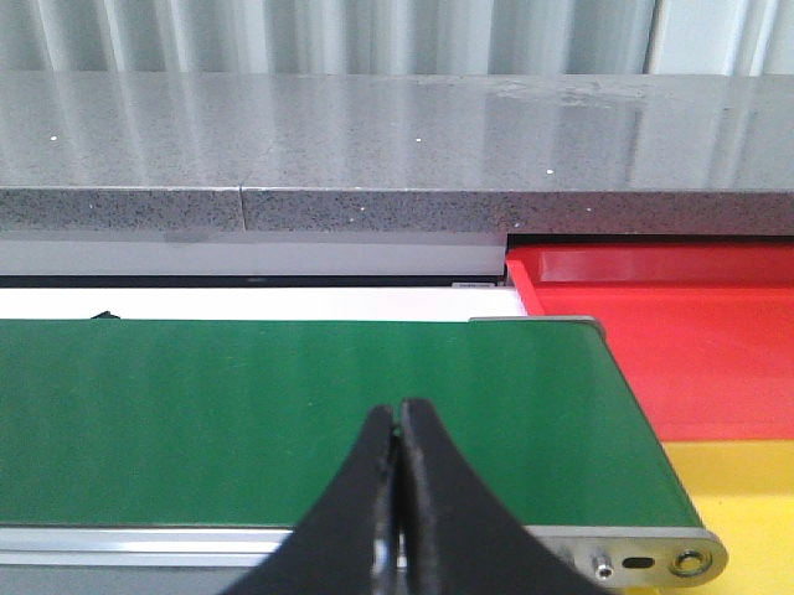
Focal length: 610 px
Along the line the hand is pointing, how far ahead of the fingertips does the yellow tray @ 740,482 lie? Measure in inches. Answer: Approximately 6.9 inches.
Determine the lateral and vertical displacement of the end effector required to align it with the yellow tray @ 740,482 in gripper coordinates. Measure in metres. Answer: It's 0.182 metres right and 0.146 metres down in the gripper's frame.
